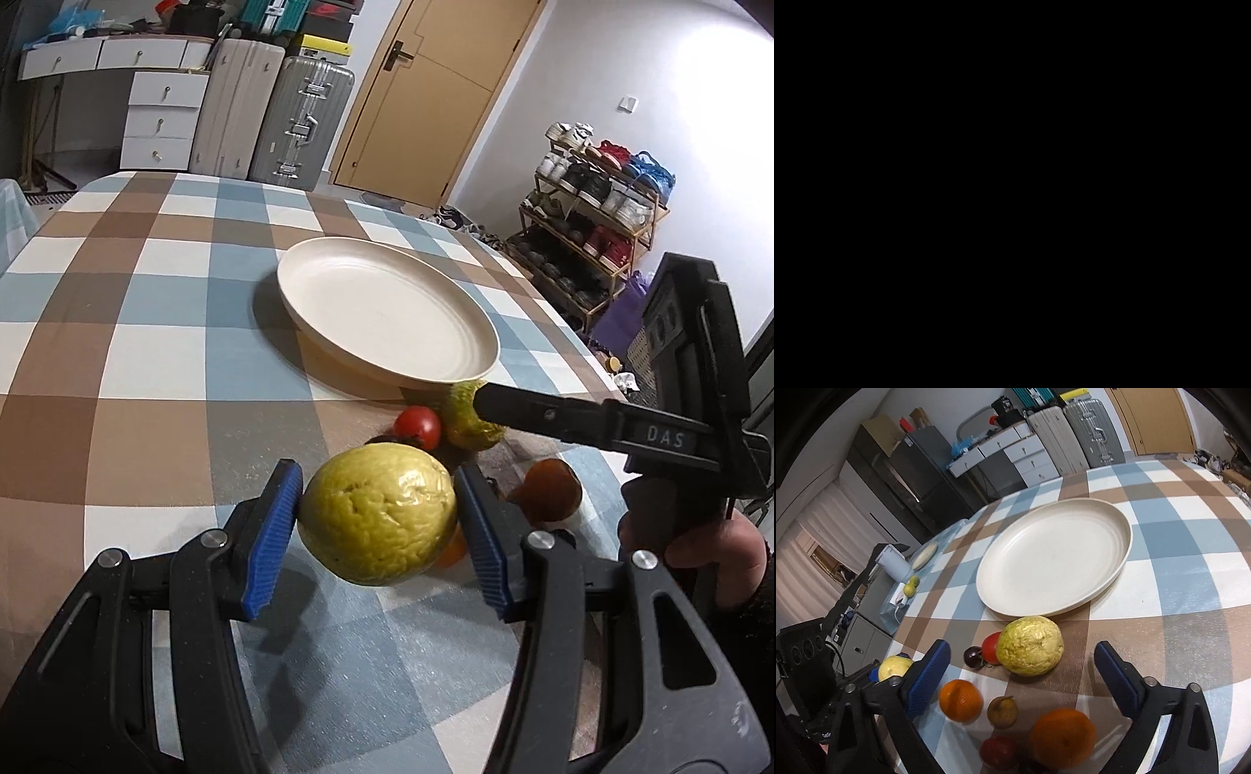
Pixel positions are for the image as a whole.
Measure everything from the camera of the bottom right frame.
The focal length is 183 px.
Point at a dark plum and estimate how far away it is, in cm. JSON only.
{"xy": [972, 656], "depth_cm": 16.6}
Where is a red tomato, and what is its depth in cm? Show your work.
Location: (989, 647)
Edges: (990, 663), (991, 633)
Size in pixels = sqrt((991 - 990)^2 + (663 - 633)^2) = 30 px
Actual size ≈ 2.8 cm
Depth = focal length * actual size / size in pixels = 183 * 2.8 / 30 = 17.1 cm
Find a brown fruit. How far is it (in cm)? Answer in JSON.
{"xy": [1002, 710], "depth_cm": 11.7}
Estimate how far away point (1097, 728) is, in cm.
9.4
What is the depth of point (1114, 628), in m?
0.135
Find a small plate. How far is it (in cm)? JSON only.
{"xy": [924, 558], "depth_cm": 84.2}
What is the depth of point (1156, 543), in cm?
15.5
